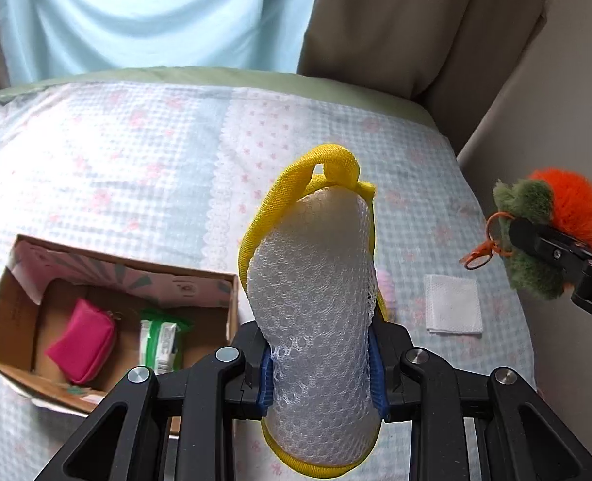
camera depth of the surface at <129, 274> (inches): 12
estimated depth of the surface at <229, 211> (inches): 18
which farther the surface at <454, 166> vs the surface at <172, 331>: surface at <454, 166>
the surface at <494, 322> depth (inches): 16
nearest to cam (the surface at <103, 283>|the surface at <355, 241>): surface at <355, 241>
